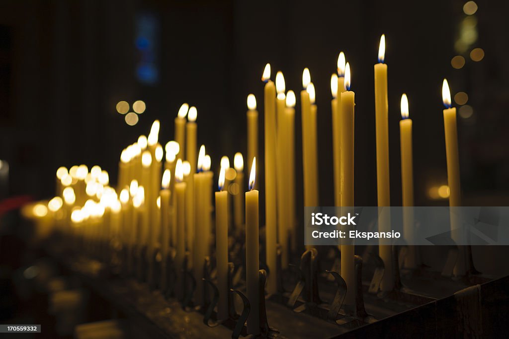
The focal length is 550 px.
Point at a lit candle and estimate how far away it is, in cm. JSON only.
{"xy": [382, 162], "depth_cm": 52.7}
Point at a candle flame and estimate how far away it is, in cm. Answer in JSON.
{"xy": [252, 174], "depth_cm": 49.4}
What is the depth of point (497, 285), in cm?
48.6
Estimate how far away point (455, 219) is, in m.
0.55
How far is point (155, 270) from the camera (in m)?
0.71
